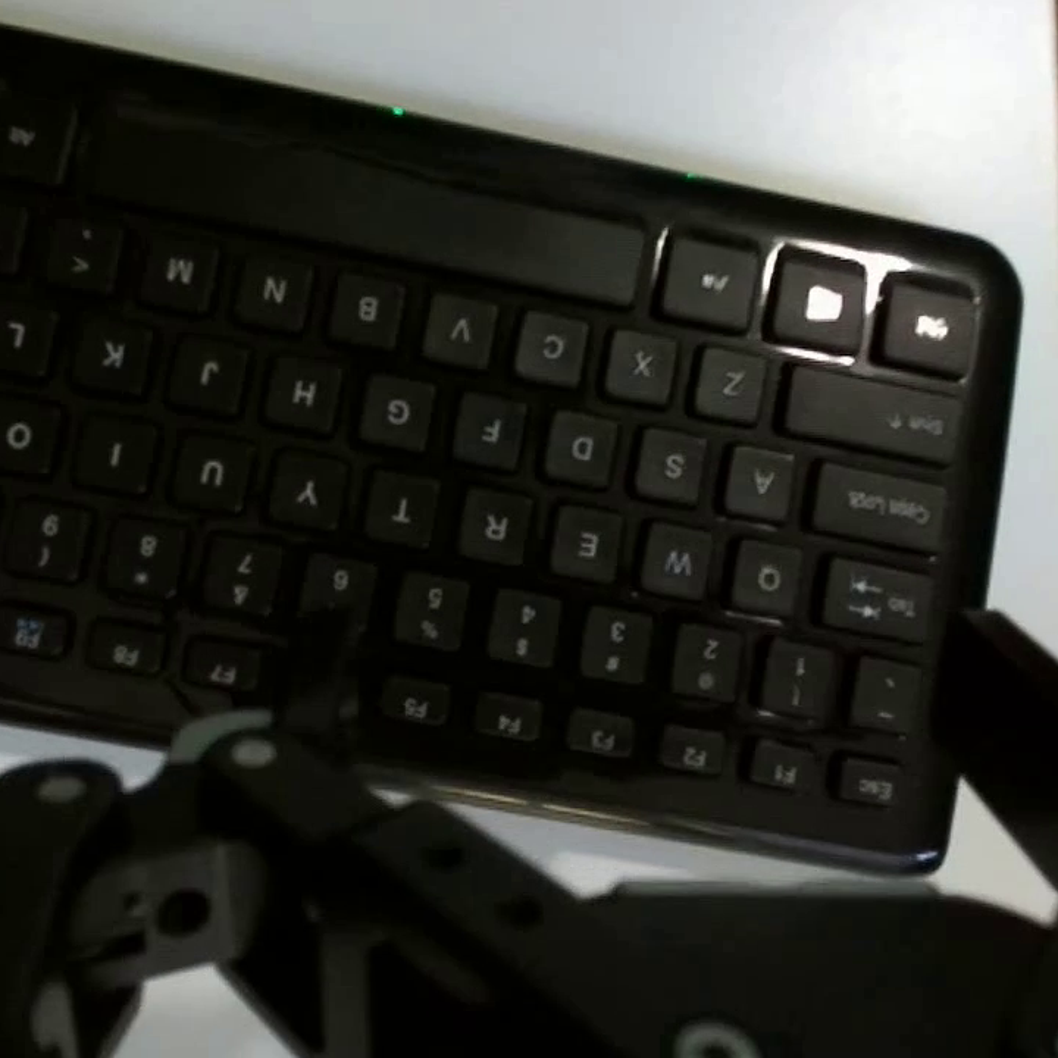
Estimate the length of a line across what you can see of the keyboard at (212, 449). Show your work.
True span ~ 13.4 cm
Edges: (163, 739), (274, 86)
Apparent span = sqrt((274 - 163)**2 + (739 - 86)**2) = 662 px
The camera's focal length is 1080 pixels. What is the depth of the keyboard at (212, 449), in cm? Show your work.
Depth = focal length * true span / apparent span = 1080 * 13.4 / 662 = 21.9 cm
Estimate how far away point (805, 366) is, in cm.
22.2
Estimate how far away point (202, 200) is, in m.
0.21
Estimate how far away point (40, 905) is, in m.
0.09
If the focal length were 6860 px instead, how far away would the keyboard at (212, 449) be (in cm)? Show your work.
Depth = focal length * true span / apparent span = 6860 * 13.4 / 662 = 138.9 cm
